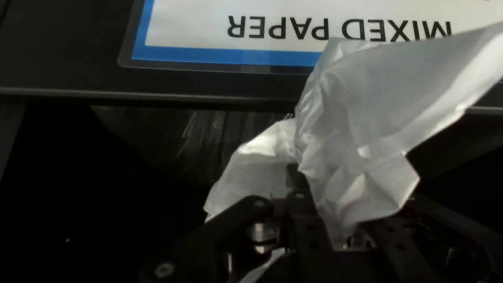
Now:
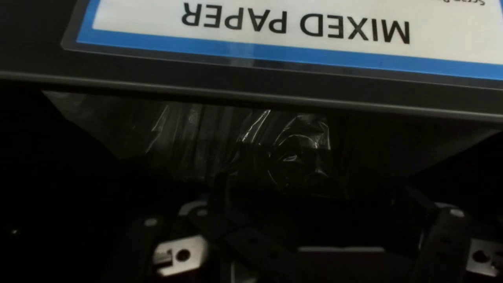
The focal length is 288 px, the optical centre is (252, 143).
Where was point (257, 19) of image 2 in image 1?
[300, 28]
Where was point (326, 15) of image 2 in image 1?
[367, 20]
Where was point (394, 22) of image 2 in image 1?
[435, 22]
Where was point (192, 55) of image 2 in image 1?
[240, 65]
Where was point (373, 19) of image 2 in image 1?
[414, 21]
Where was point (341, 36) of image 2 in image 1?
[383, 39]
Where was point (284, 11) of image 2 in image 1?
[325, 19]
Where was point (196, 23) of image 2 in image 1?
[242, 35]
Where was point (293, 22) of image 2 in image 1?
[335, 29]
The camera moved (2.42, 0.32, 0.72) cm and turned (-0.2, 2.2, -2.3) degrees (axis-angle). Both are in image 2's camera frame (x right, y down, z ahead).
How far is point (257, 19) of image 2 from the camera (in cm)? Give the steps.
Match in image 1: (300, 28)
Lens distortion: small
Corrected for the turn = (300, 28) rotated by (0.2, -2.2, 2.3) degrees = (293, 29)
Disparity in x = 293 − 257 = 36 px
Pixels from centre = 293 − 252 = 41 px
Depth = (focal length × move right − pixels from centre × move ahead) ÷ disparity = (288 × 2.42 − 41 × 0.72) ÷ 36 = (696.96 − 29.52) ÷ 36 = 667.44 ÷ 36 = 18.5 cm
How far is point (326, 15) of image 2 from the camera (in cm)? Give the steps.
Match in image 1: (367, 20)
Lens distortion: small
Corrected for the turn = (367, 20) rotated by (0.2, -2.2, 2.3) degrees = (359, 25)
Disparity in x = 359 − 326 = 33 px
Pixels from centre = 359 − 252 = 107 px
Depth = (focal length × move right − pixels from centre × move ahead) ÷ disparity = (288 × 2.42 − 107 × 0.72) ÷ 33 = (696.96 − 77.04) ÷ 33 = 619.92 ÷ 33 = 18.8 cm
